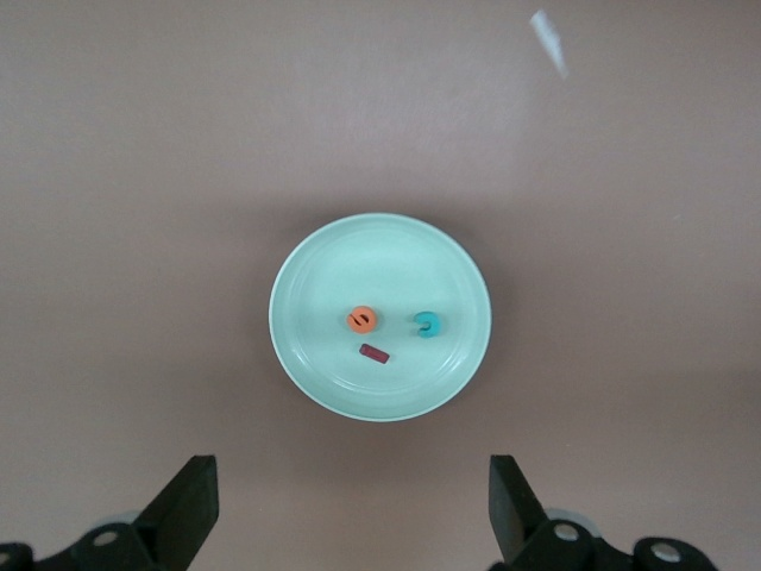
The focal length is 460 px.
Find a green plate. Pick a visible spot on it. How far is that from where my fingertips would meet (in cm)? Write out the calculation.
Where the fingertips would meet: at (355, 465), depth: about 16.4 cm
Green plate: at (395, 264), depth: about 41.9 cm
Forward = object depth - fingertip depth = 41.9 - 16.4 = 25.5 cm
Right of the fingertips: about 2.0 cm
Down from the fingertips: about -8.6 cm
Total distance = sqrt(forward^2 + right^2 + down^2) = sqrt(25.5^2 + 2.0^2 + (-8.6)^2) = 27.0 cm
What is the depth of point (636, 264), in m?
0.416
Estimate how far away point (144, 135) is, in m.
0.397
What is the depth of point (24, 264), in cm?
43.4
